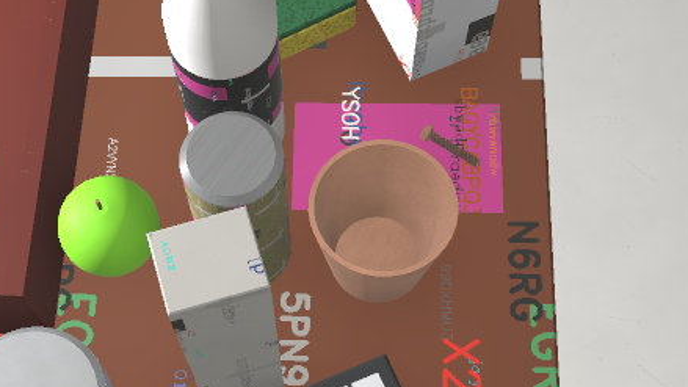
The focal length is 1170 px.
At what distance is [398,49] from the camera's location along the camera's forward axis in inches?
29.58

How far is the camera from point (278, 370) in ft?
2.04

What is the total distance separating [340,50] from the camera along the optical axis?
76.3 centimetres

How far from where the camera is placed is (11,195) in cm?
71.6

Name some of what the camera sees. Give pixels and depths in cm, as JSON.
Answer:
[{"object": "bottle", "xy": [220, 8], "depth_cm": 58.0}]

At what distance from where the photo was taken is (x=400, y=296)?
695 millimetres

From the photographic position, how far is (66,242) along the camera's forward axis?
26.10 inches
